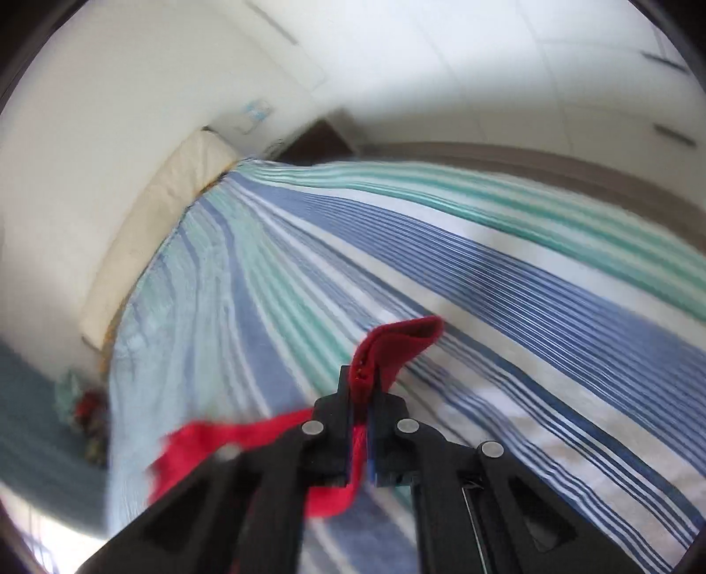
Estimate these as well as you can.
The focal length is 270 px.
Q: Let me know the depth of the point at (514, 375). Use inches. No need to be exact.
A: 6 inches
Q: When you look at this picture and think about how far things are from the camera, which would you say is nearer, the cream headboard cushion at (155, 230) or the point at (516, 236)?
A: the point at (516, 236)
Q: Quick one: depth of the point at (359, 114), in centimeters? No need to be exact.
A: 125 centimeters
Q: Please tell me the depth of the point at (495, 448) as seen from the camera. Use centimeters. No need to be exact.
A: 7 centimeters
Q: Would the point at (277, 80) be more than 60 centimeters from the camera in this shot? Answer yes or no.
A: yes
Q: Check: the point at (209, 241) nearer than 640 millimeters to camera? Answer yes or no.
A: no
